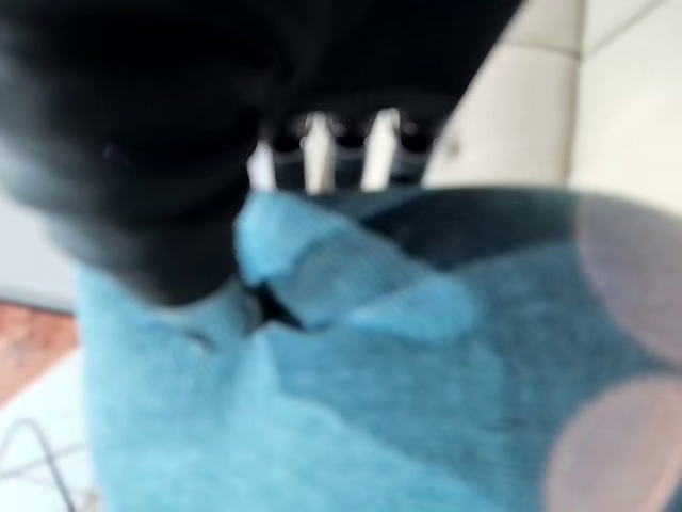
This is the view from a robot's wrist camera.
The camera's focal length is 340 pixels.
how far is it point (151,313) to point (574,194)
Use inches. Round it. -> 5
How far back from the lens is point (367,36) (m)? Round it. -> 0.06
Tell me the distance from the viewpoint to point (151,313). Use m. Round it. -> 0.08
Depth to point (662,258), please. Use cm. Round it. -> 9
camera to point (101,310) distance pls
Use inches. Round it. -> 3
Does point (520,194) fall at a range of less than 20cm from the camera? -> Yes.
